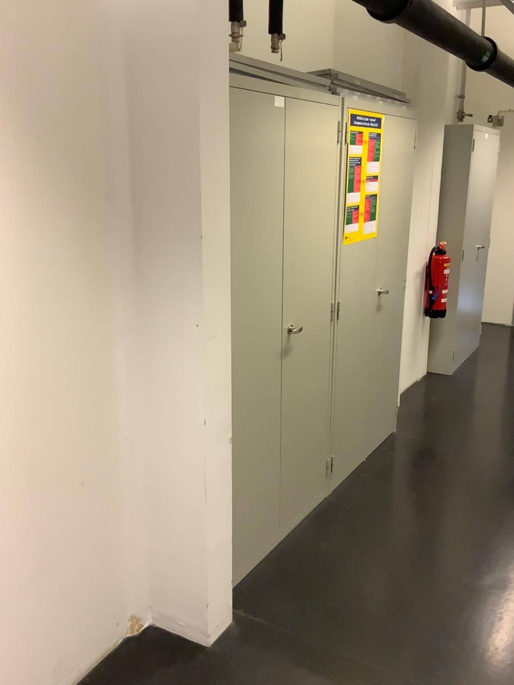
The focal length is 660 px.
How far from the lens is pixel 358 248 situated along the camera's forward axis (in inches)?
126

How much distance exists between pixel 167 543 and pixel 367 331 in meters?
1.71

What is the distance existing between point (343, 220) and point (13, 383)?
176 cm

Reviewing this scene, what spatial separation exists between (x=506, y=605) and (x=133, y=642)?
1382 millimetres

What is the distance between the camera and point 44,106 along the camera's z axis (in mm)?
1705

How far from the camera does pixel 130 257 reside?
207 centimetres

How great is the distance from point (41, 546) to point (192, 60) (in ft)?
4.77

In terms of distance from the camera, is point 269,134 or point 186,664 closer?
point 186,664

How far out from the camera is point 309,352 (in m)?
2.93

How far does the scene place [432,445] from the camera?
389 centimetres

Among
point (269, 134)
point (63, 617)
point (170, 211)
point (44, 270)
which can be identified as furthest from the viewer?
point (269, 134)

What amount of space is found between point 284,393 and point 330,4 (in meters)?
2.30

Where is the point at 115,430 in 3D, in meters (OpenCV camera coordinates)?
(-0.47, 0.29, 2.17)

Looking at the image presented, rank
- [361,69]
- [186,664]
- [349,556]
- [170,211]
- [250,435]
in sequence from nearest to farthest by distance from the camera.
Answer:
[170,211]
[186,664]
[250,435]
[349,556]
[361,69]

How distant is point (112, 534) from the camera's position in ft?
7.32

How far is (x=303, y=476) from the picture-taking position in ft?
10.0

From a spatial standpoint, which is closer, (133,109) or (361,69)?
(133,109)

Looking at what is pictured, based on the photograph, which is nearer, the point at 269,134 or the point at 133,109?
the point at 133,109

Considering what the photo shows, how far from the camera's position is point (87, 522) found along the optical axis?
2.11 metres

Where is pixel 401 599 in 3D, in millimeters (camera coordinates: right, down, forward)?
(552, 979, 2505)

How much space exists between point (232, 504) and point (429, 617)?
83 cm

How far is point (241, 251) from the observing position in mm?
2381

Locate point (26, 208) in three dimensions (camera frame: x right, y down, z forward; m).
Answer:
(-0.60, -0.35, 1.70)
